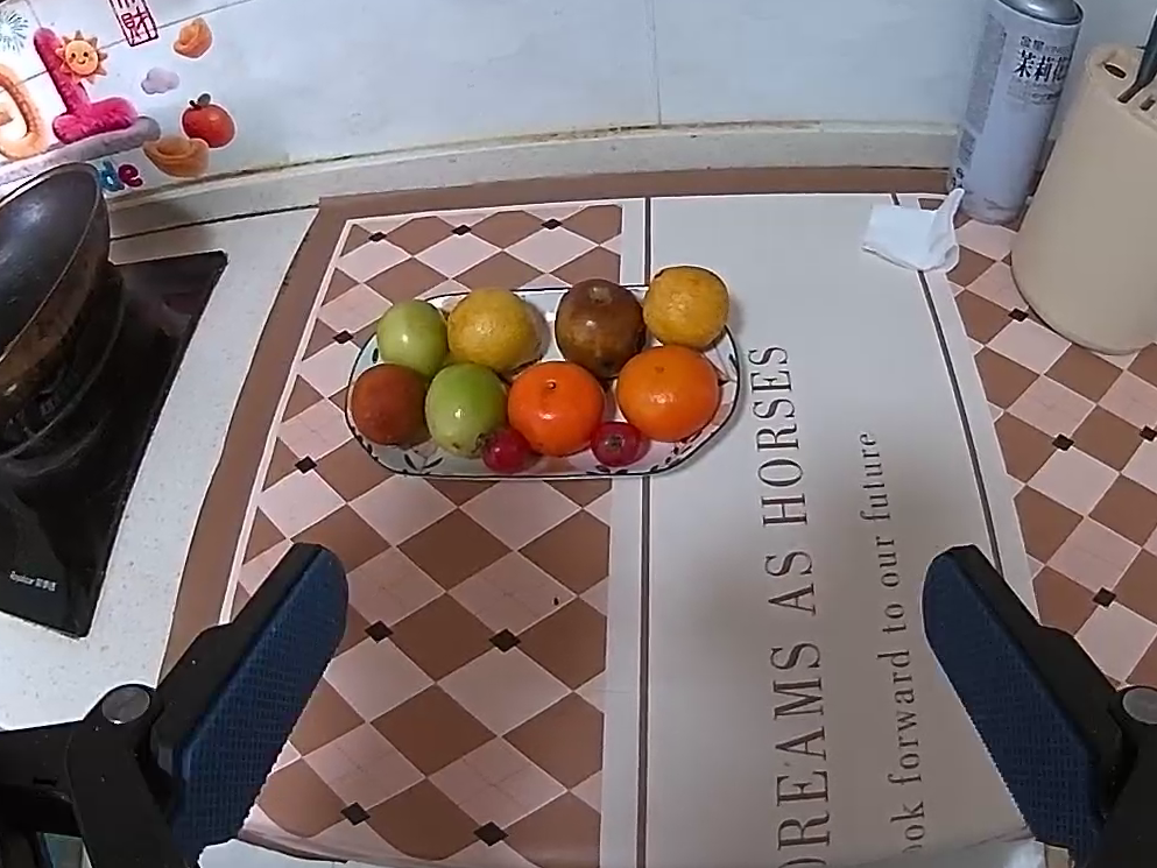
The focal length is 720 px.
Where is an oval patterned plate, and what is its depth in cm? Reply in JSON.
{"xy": [445, 464], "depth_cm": 47.2}
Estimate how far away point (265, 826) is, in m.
0.333
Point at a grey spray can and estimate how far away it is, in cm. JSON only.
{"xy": [1022, 80], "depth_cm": 48.2}
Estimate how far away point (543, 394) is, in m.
0.452
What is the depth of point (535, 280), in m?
0.593
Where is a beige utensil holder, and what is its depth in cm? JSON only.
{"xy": [1133, 209], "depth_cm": 40.5}
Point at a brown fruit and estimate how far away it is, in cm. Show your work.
Position in the image: (599, 327)
Edge pixels: (577, 363), (624, 287)
Size in pixels = √((624 − 577)² + (363 − 287)²) = 89 px
True size ≈ 6.1 cm
Distance from the camera = focal length × true size ÷ size in pixels = 720 × 6.1 ÷ 89 = 49.3 cm
